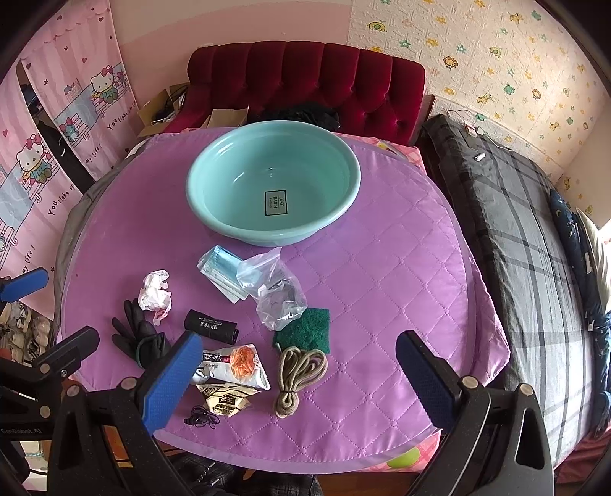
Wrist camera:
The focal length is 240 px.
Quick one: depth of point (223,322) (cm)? 31.0
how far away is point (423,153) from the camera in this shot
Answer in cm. 118.9
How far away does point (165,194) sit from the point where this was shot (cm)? 42.1
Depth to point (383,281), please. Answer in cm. 34.9
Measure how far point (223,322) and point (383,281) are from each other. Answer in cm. 24.6
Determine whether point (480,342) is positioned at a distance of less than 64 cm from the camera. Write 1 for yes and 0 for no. 1
